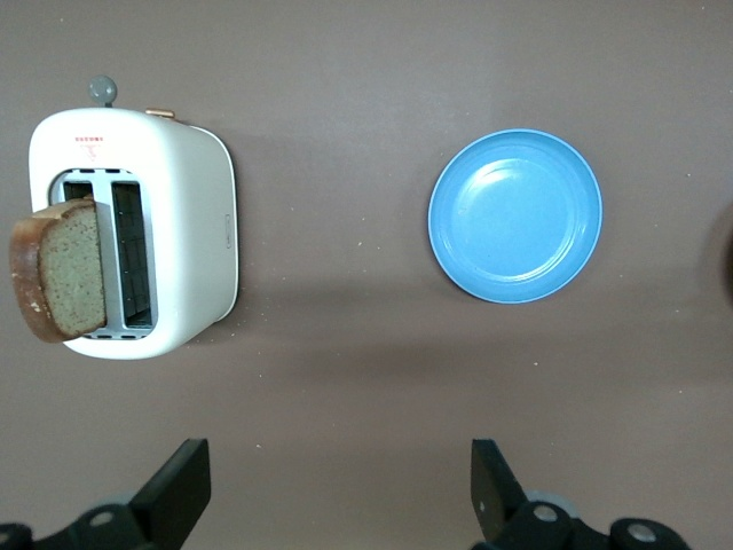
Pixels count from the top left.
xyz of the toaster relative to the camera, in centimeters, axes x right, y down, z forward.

(-16.5, -4.5, 39.4)

